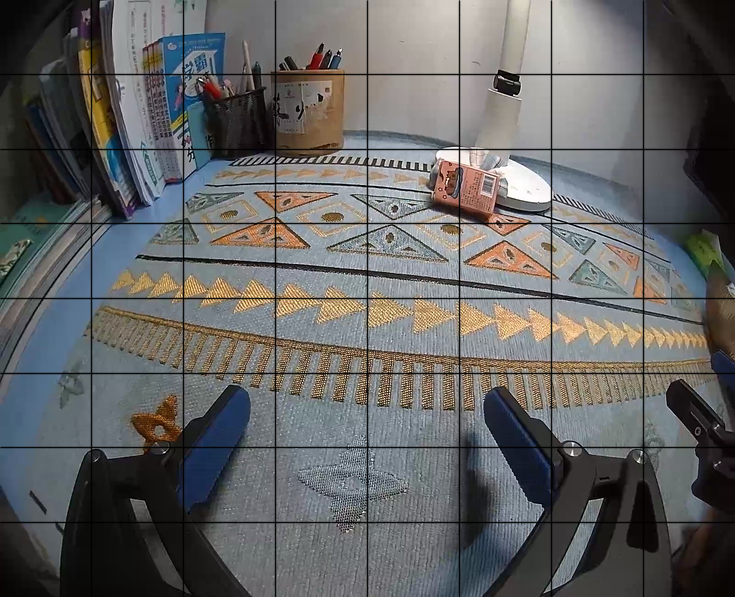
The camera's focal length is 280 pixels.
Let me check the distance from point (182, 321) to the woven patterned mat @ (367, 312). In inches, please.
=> 4.7 in
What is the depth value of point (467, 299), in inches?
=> 6.8 in
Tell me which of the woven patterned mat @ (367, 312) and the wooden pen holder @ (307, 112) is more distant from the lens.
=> the wooden pen holder
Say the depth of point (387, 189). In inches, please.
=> 10.6 in
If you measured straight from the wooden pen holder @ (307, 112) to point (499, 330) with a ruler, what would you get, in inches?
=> 12.4 in
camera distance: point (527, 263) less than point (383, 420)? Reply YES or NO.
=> NO
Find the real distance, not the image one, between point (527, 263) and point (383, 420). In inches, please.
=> 6.8 in
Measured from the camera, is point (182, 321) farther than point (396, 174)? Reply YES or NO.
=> NO
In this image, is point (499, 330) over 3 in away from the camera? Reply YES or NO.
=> YES
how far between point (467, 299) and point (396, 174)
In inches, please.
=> 7.5 in
